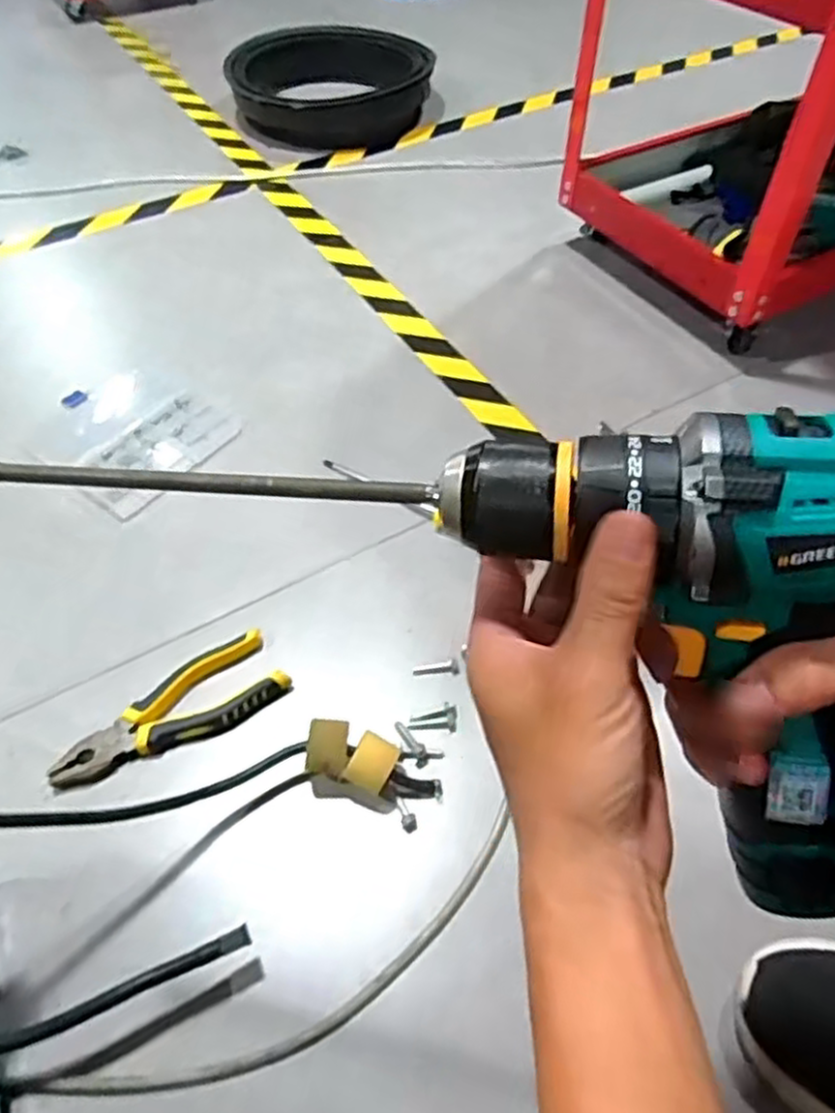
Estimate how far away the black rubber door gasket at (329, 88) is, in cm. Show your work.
Endpoints: (223, 70), (434, 70)
Physical size ≈ 40.2 cm
Size in the image = 434 - 223 = 211 px
Focal length ≈ 750 px
Distance = focal length × physical size / size in the image = 750 × 40.2 / 211 = 142.9 cm
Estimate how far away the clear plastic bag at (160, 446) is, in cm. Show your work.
Endpoints: (91, 502), (215, 406)
Physical size ≈ 18.0 cm
Size in the image = √((215 - 91)² + (502 - 406)²) = 157 px
Distance = focal length × physical size / size in the image = 750 × 18.0 / 157 = 86.0 cm
